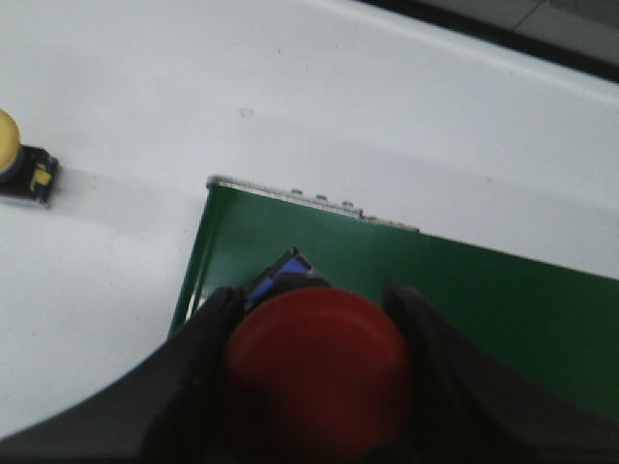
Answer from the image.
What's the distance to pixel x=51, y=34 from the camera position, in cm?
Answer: Roughly 31.2 cm.
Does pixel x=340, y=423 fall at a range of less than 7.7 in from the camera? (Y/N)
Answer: Y.
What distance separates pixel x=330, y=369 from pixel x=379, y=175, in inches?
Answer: They're about 9.7 in apart.
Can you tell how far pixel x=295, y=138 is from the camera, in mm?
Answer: The depth is 325 mm.
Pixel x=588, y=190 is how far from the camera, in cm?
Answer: Estimated at 35.8 cm.
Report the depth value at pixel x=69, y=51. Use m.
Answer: Estimated at 0.311 m.
